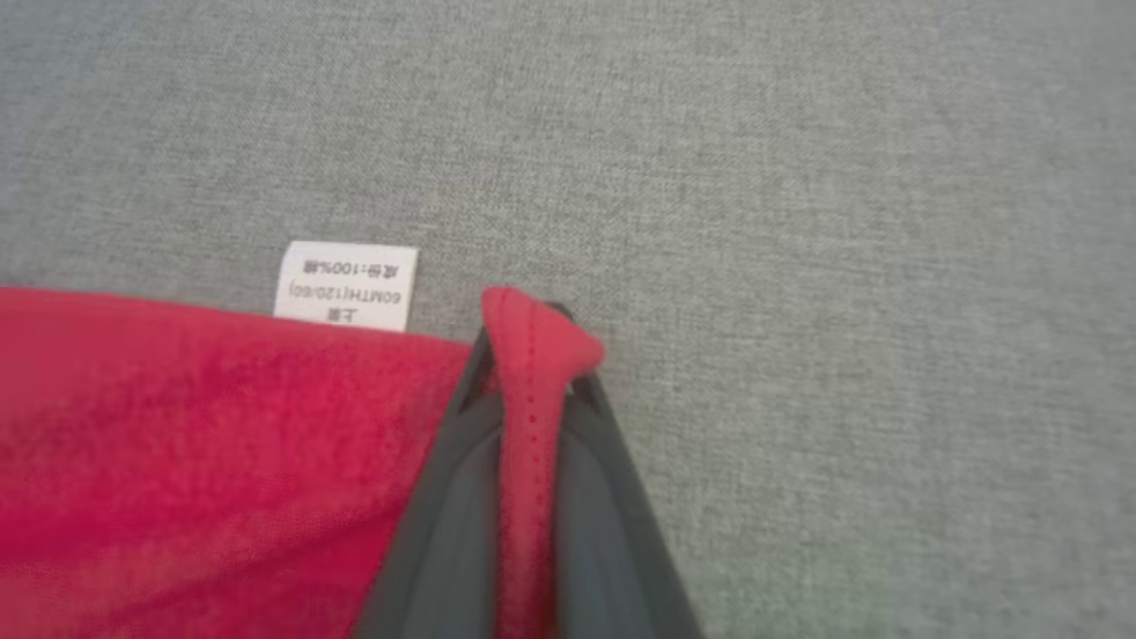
Determine the physical width of the white care label at 348,284. Report lengths in inches.
=> 0.6 inches
How long is the white care label at 348,284 at its longest point? Report lengths in inches.
=> 1.0 inches
Camera-to-white care label at 348,284 range? Report lengths in inches.
=> 4.3 inches
